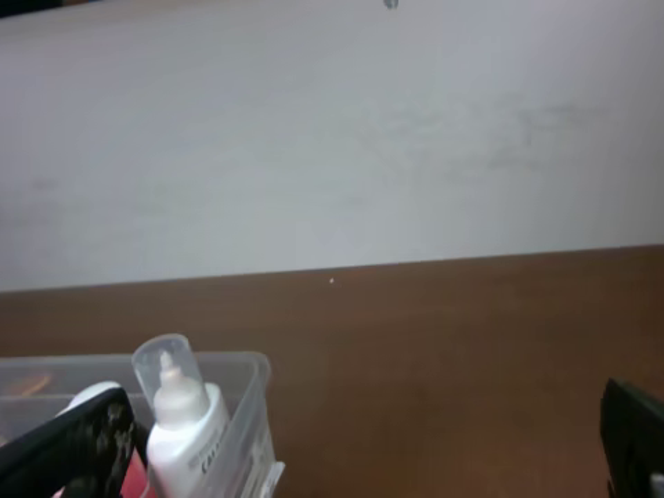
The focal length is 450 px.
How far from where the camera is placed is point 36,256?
29.53 inches

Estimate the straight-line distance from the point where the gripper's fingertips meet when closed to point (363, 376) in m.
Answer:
0.343

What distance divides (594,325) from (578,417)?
138mm

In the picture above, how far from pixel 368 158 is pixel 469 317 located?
25.6 cm

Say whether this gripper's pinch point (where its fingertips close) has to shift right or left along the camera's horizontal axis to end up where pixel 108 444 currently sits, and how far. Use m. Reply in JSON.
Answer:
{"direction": "left", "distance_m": 0.043}

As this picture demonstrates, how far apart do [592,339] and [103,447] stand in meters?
0.455

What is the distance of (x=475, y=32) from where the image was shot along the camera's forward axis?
21.09 inches

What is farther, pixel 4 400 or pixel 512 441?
pixel 4 400

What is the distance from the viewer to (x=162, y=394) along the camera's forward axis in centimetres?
25.2

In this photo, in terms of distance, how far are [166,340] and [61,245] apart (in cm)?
59.7

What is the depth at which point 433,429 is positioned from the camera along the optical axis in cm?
35.2

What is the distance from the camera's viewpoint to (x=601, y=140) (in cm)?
55.6

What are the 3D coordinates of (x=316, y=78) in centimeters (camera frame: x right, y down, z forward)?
(-2.0, -22.3, 58.5)

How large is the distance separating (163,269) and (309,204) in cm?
26.5

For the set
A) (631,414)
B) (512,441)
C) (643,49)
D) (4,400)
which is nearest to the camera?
(631,414)

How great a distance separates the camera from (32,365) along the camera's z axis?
1.125 ft

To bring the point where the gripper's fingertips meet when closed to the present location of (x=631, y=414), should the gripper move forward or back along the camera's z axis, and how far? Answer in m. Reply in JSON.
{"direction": "back", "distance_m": 0.019}

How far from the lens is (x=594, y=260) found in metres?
0.569

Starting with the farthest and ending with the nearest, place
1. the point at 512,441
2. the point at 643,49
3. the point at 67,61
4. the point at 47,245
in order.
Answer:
1. the point at 47,245
2. the point at 67,61
3. the point at 643,49
4. the point at 512,441

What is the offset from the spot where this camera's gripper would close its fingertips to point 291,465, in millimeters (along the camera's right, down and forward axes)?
(-34, 130, 247)

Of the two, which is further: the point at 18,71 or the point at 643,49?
the point at 18,71

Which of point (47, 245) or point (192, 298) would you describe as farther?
point (47, 245)

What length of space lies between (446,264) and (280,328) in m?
0.251

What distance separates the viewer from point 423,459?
327 mm

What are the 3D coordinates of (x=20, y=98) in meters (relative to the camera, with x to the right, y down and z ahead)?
(-0.443, -0.214, 0.650)

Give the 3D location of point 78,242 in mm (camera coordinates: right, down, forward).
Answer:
(-404, -10, 730)

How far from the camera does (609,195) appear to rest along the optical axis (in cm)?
58.2
